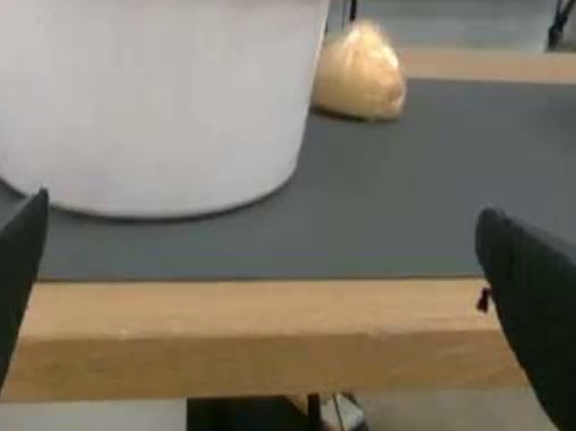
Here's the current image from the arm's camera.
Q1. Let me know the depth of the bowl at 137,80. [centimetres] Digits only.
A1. 26.5

